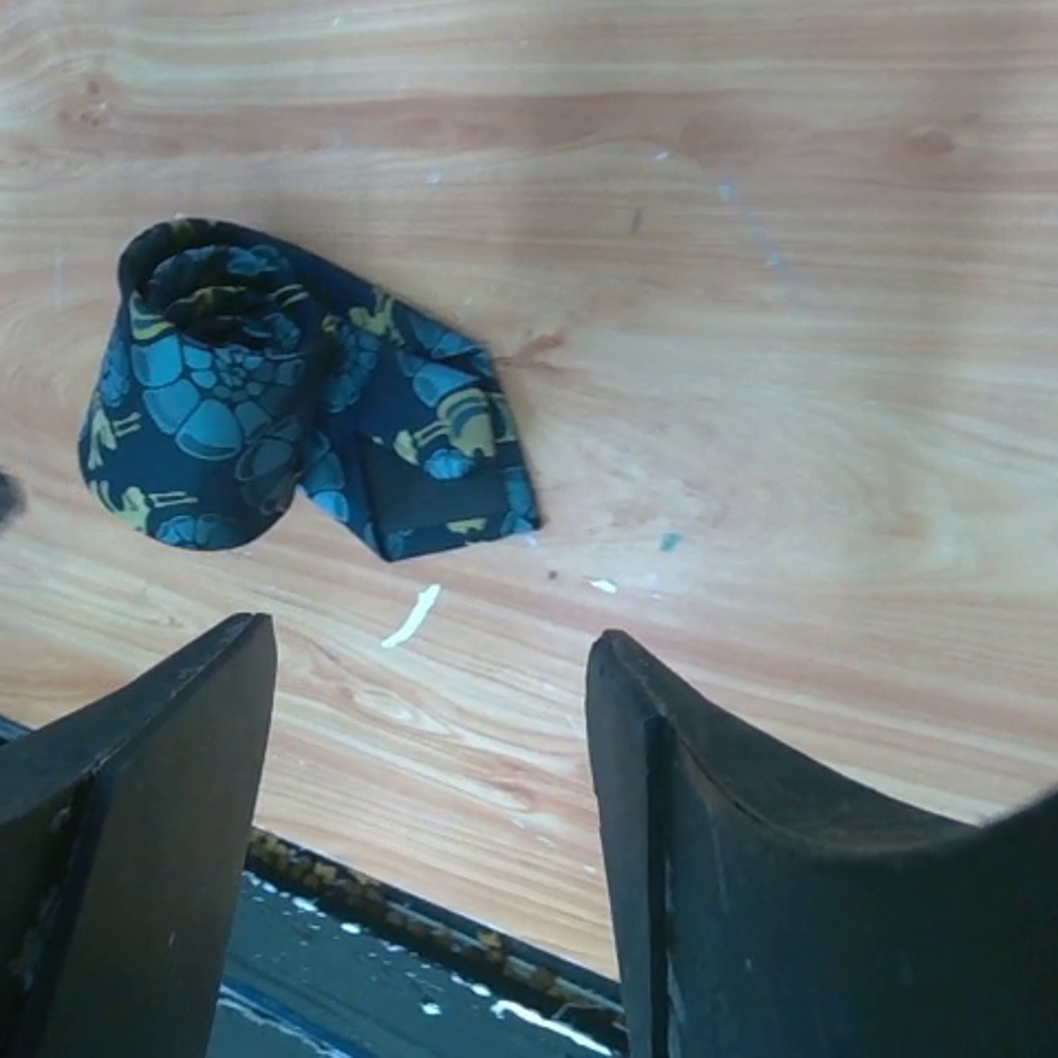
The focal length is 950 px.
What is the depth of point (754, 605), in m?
0.260
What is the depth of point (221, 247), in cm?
29.4
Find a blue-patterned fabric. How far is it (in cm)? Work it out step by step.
Location: (281, 384)
Edge pixels: (101, 380), (503, 400)
Size in pixels = sqrt((503 - 101)**2 + (400 - 380)**2) = 402 px
Physical size ~ 11.3 cm
Distance from the camera = focal length * physical size / size in pixels = 950 * 11.3 / 402 = 26.7 cm
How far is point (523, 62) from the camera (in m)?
0.256
